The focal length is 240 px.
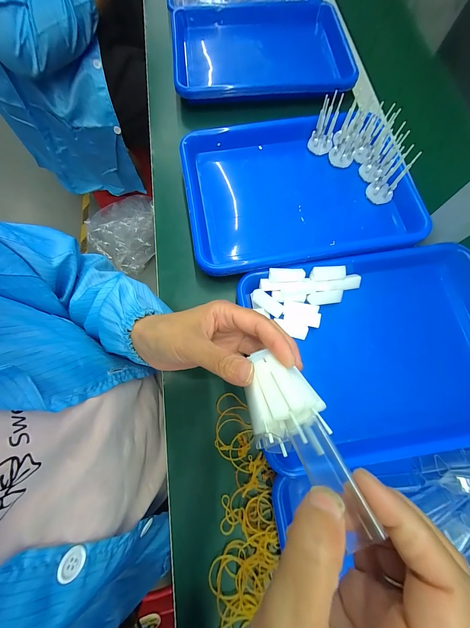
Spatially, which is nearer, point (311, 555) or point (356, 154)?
point (311, 555)

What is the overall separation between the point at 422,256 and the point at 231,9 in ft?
2.08

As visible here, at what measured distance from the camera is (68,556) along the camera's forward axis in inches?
7.15

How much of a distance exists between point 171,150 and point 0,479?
2.558 ft

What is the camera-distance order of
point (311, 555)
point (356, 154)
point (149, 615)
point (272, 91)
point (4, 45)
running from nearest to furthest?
1. point (311, 555)
2. point (356, 154)
3. point (272, 91)
4. point (149, 615)
5. point (4, 45)

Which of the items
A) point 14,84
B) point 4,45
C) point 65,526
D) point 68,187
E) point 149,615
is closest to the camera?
point 65,526

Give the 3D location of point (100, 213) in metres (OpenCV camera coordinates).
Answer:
(-0.569, -0.426, 1.027)

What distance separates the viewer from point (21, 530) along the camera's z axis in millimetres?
164

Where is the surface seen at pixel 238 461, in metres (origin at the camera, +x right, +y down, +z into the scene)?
(0.004, 0.175, 0.288)

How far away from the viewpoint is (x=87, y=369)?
21.8 centimetres

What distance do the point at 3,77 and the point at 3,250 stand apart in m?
0.82

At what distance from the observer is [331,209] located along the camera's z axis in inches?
14.92

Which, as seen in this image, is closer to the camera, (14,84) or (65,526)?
(65,526)

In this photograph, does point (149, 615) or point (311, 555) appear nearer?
point (311, 555)

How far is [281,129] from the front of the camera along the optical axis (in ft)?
1.30

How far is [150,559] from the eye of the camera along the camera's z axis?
0.34 m

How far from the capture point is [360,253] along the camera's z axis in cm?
33.5

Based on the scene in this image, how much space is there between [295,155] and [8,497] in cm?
52.3

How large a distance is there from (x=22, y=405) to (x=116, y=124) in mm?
877

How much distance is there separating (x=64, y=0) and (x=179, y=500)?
102.1 cm

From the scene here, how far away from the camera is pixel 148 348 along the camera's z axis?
0.21 metres

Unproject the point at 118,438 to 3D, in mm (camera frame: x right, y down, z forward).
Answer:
(-119, 128, 249)

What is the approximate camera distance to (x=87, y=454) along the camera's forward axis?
209 mm
